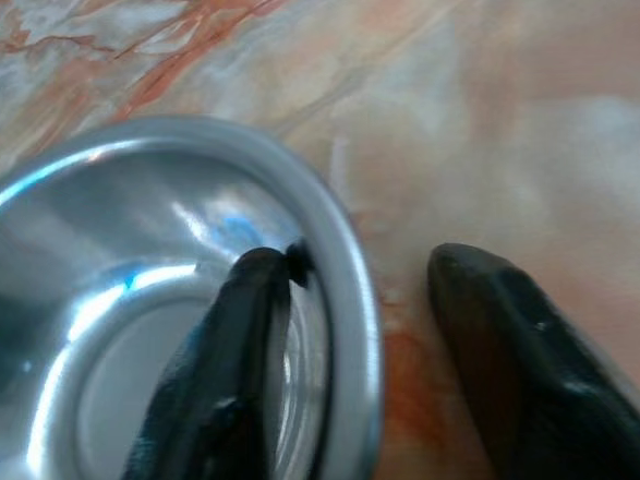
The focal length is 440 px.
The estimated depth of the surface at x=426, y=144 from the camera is 131 mm.
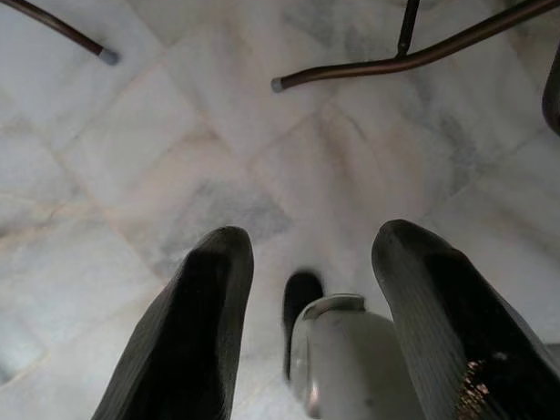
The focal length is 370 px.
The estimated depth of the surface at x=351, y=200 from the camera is 688 mm.
